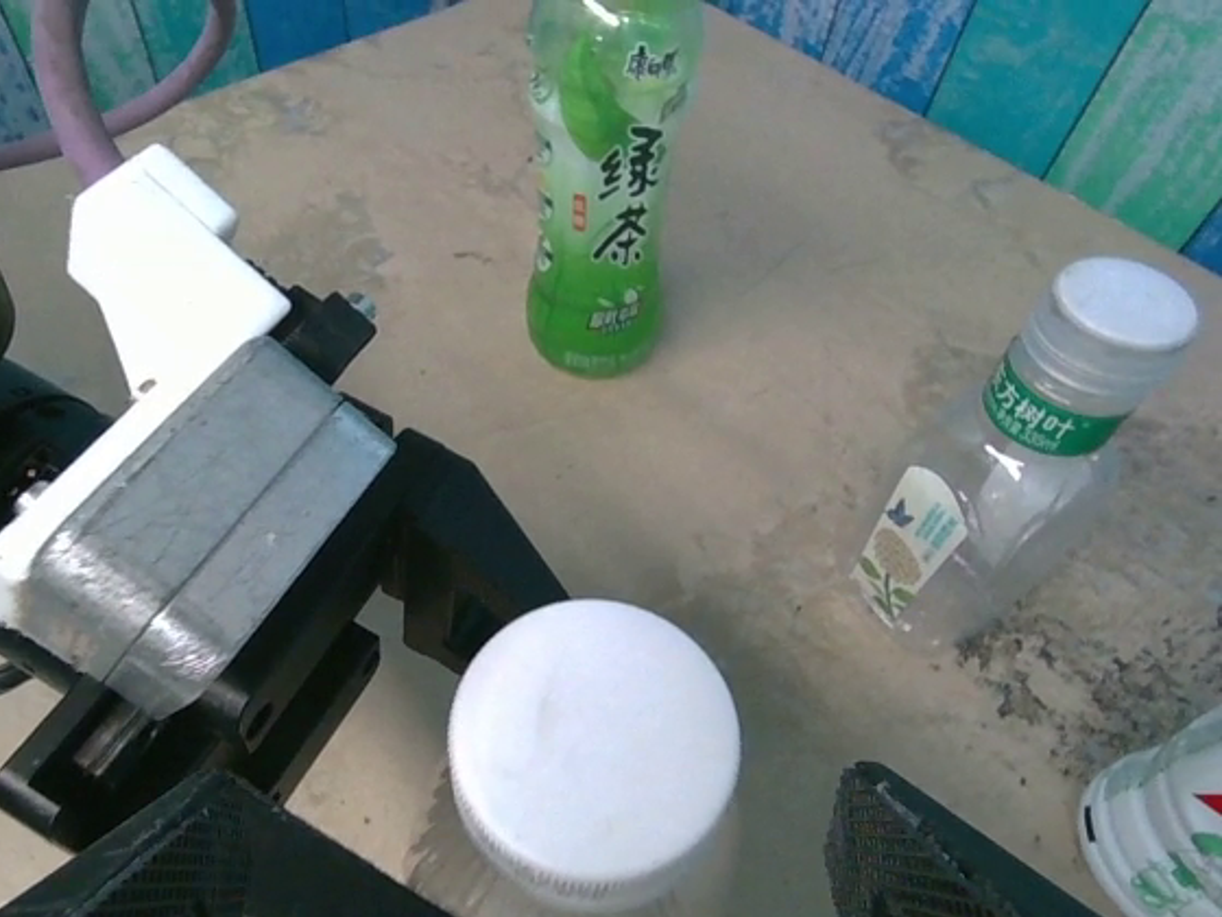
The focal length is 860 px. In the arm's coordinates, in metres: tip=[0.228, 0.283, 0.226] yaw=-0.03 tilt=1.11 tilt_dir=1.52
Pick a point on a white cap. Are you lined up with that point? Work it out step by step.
White cap: pixel (594, 752)
Going straight down, the gripper lands at: (535, 836)
Error right in the image ≈ 0.008 m
Error up in the image ≈ 0.010 m
Image right, in the arm's axes = (cos(yaw), sin(yaw)) = (cos(-0.03), sin(-0.03)) = (1.000, -0.030)
Image up, in the arm's axes = (-sin(yaw), cos(yaw)) = (0.030, 1.000)
Move = error right · image right + error up · image up = 0.008 · (1.000, -0.030) + 0.010 · (0.030, 1.000) = (0.008, 0.010) m
Target = tip + move = (0.228, 0.283) + (0.008, 0.010) = (0.236, 0.293) m
Length of the move = √(0.008² + 0.010²) = 0.013 m
Lined up (within 0.02 m)? 0.013 < 0.02, so yes
